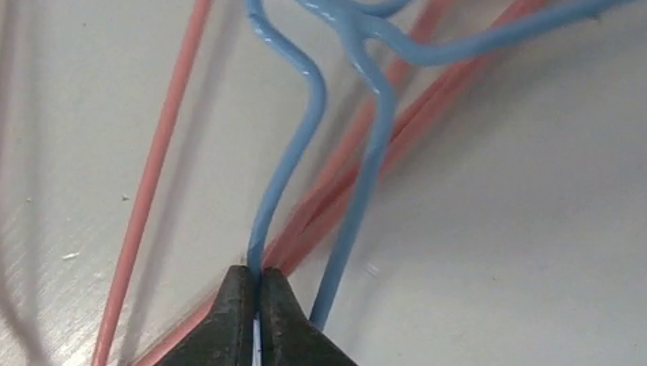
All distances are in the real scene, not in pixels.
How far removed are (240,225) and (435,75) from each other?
63 mm

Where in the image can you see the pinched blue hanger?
(292, 163)

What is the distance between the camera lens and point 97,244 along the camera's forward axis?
16.6 centimetres

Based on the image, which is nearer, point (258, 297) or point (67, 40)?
point (258, 297)

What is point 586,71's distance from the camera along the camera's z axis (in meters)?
0.137

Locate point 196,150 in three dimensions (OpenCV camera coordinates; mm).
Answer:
(-34, -9, 155)

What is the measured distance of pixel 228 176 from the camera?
0.510ft

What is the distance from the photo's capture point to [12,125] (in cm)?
16.3

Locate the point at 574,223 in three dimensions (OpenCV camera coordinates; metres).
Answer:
(0.059, 0.010, 0.144)

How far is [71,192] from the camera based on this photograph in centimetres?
16.4

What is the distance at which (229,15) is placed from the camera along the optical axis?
14.7cm

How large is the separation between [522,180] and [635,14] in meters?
0.042

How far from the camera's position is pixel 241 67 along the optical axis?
149 millimetres

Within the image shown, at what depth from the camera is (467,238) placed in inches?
5.86

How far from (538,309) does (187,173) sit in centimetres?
9.7

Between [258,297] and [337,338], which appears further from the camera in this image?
[337,338]
